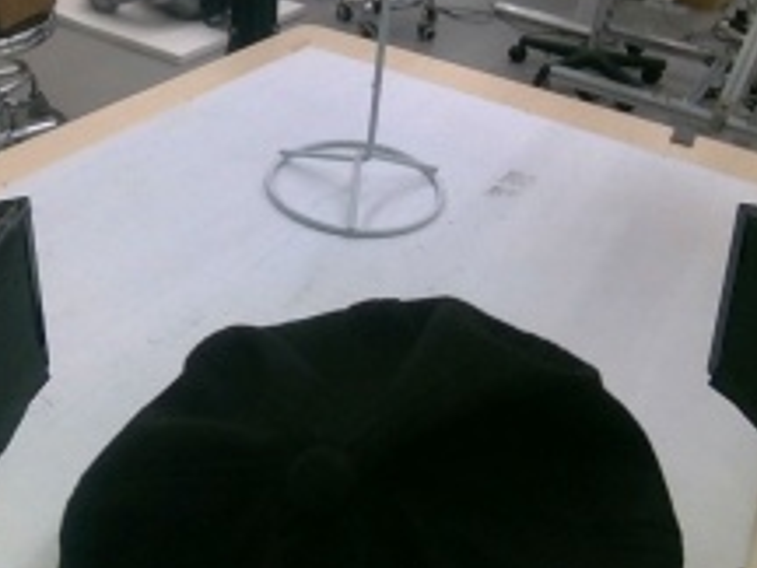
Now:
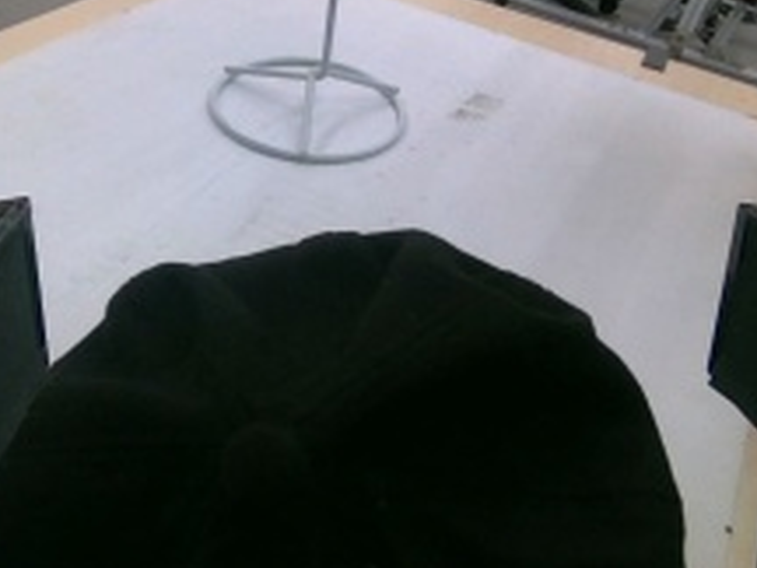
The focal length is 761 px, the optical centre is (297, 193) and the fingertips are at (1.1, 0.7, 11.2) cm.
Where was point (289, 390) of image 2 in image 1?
[340, 429]
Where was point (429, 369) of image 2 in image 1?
[455, 413]
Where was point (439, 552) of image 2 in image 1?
[466, 567]
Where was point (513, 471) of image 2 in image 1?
[530, 502]
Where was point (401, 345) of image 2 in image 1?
[432, 393]
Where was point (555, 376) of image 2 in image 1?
[564, 422]
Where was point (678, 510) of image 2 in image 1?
[677, 540]
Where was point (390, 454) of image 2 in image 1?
[424, 483]
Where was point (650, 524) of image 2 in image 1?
[652, 550]
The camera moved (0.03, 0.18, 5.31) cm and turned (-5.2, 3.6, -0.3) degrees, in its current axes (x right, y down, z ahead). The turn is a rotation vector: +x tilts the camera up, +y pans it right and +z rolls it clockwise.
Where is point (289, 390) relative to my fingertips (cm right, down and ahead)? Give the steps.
Match in image 1: (340, 429)
Lens distortion: small
Without the rotation = (340, 429) rotated by (5.2, -3.6, 0.3) degrees = (291, 355)
Disparity in y = 355 - 390 = -35 px
Pixels from centre = 355 - 193 = 162 px
Depth = (focal length * move down - pixels from centre * move ahead) / disparity = (761 * 0.18 - 162 * 5.31) / (-35) = (136.98 - 860.22) / (-35) = -723.24 / (-35) = 20.7 cm
Right of the camera = (x - centre x) * depth / focal length = (289 - 297) * 20.7 / 761 = -0.2 cm
Down from the camera = (y - centre y) * depth / focal length = (390 - 193) * 20.7 / 761 = 5.4 cm
Offset = (right, down, depth) - fingertips = (-0.2, 5.4, 20.7) - (1.1, 0.7, 11.2) = (-1.3, 4.7, 9.5) cm
If I closed now, would that point be between the fingertips? no
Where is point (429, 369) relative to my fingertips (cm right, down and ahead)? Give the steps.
Match in image 1: (455, 413)
Lens distortion: small
Without the rotation = (455, 413) rotated by (5.2, -3.6, 0.3) degrees = (402, 339)
Disparity in y = 339 - 369 = -30 px
Pixels from centre = 339 - 193 = 146 px
Depth = (focal length * move down - pixels from centre * move ahead) / disparity = (761 * 0.18 - 146 * 5.31) / (-30) = (136.98 - 775.26) / (-30) = -638.28 / (-30) = 21.3 cm
Right of the camera = (x - centre x) * depth / focal length = (429 - 297) * 21.3 / 761 = 3.7 cm
Down from the camera = (y - centre y) * depth / focal length = (369 - 193) * 21.3 / 761 = 4.9 cm
Offset = (right, down, depth) - fingertips = (3.7, 4.9, 21.3) - (1.1, 0.7, 11.2) = (2.6, 4.2, 10.1) cm
If I closed now, would that point be between the fingertips? no
